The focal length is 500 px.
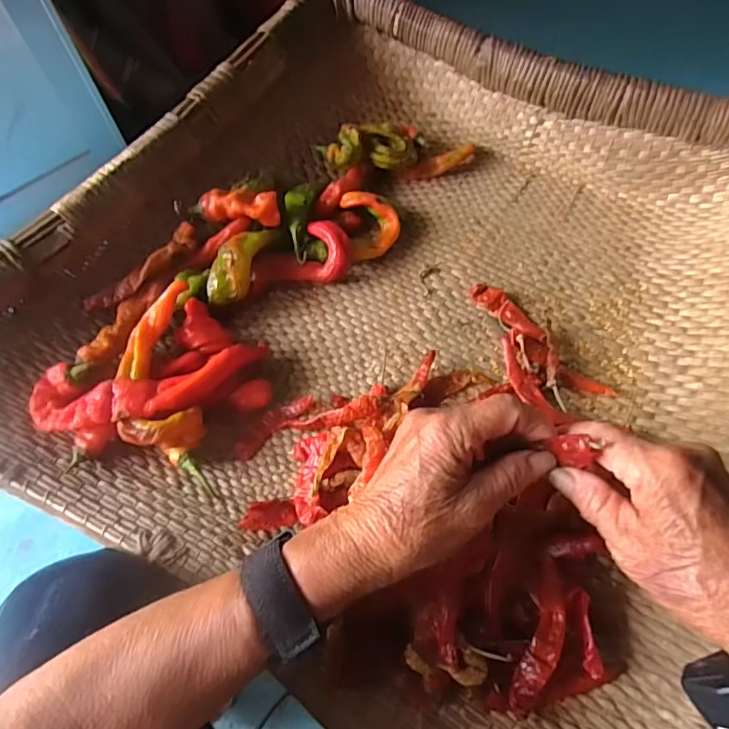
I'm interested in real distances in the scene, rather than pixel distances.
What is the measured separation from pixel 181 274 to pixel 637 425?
16.12 inches

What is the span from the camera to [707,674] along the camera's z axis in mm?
255

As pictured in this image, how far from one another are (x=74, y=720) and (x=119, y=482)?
182 mm

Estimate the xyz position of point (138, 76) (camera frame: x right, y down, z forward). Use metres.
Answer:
(-0.549, -0.698, 1.224)

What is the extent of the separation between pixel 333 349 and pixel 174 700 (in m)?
0.287

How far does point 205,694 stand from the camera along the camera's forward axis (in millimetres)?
238

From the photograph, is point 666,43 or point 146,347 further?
point 666,43

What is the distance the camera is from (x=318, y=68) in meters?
0.552

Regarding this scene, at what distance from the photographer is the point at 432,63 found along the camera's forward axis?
0.561 metres

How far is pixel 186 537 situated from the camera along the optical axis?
353 millimetres

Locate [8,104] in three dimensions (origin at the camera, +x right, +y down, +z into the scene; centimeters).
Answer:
(-61.2, -44.8, 86.8)

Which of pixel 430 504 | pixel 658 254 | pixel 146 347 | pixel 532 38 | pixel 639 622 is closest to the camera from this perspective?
pixel 430 504

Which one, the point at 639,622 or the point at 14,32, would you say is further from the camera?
the point at 14,32

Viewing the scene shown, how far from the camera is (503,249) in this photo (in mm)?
519

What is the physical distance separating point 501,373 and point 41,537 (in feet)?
2.366

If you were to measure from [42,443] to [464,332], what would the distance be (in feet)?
1.163

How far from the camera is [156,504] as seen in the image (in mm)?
369

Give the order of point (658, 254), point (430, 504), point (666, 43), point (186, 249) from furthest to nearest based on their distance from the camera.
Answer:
point (666, 43) → point (658, 254) → point (186, 249) → point (430, 504)

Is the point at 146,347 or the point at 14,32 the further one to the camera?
the point at 14,32

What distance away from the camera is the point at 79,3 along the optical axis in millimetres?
1056

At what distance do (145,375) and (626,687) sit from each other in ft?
1.311

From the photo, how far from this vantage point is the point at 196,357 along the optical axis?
42.4cm

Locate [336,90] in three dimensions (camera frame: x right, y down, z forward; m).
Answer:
(-0.032, -0.312, 0.573)
